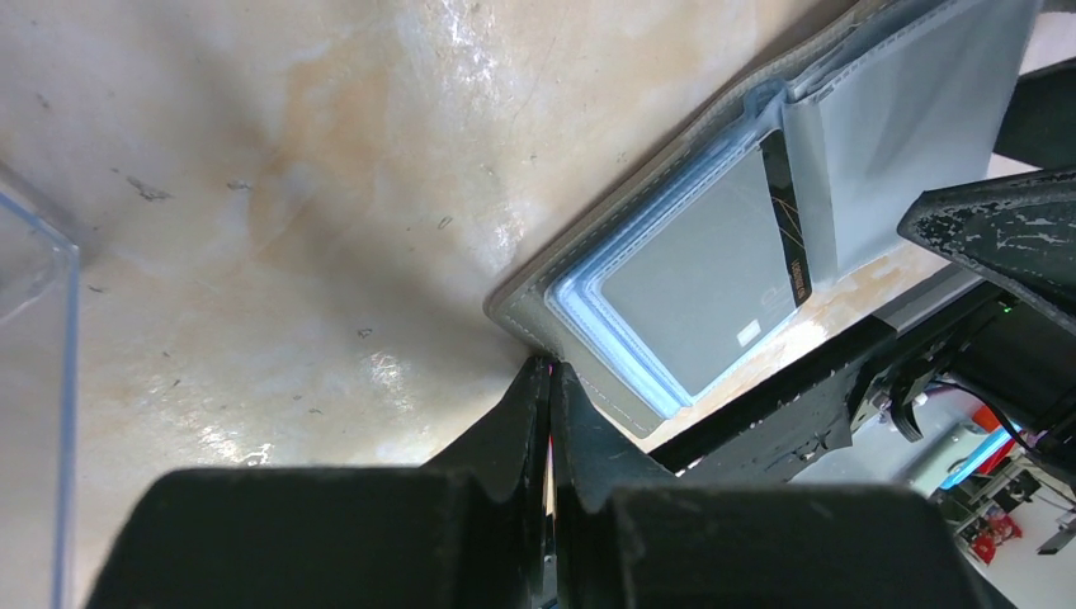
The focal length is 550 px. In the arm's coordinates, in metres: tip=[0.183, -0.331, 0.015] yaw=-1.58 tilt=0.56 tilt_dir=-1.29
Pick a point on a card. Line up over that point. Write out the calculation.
Card: pixel (789, 222)
Where the gripper would land: (540, 367)
Offset right in the image ≈ 0.069 m
Offset up in the image ≈ 0.033 m
Image right, in the arm's axes = (cos(yaw), sin(yaw)) = (cos(-1.58), sin(-1.58)) = (-0.009, -1.000)
Image up, in the arm's axes = (-sin(yaw), cos(yaw)) = (1.000, -0.009)
Move = offset right · image right + offset up · image up = 0.069 · (-0.009, -1.000) + 0.033 · (1.000, -0.009) = (0.032, -0.069) m
Goal = tip + move = (0.183, -0.331) + (0.032, -0.069) = (0.215, -0.400) m
Length of the move = √(0.032² + (-0.069)²) = 0.076 m
Lined up to begin with (within 0.02 m)? 0.076 ≥ 0.02, so no
